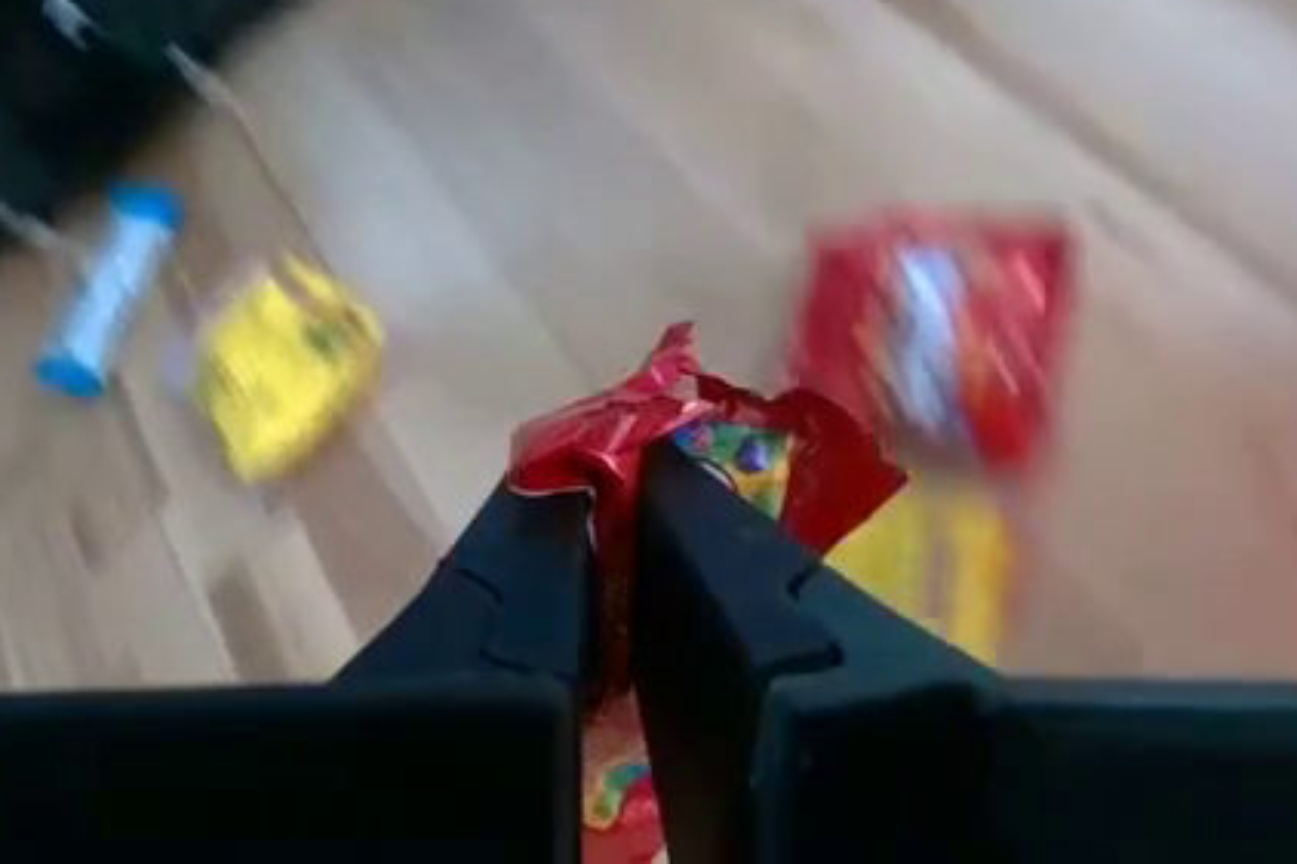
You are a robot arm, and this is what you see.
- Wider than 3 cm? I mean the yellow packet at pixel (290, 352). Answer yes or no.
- yes
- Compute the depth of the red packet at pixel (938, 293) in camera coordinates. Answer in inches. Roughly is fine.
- 11 in or so.
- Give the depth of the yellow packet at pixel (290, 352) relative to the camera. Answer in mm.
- 362 mm from the camera.
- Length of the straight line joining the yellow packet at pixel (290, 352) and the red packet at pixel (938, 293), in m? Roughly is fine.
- That's roughly 0.22 m.
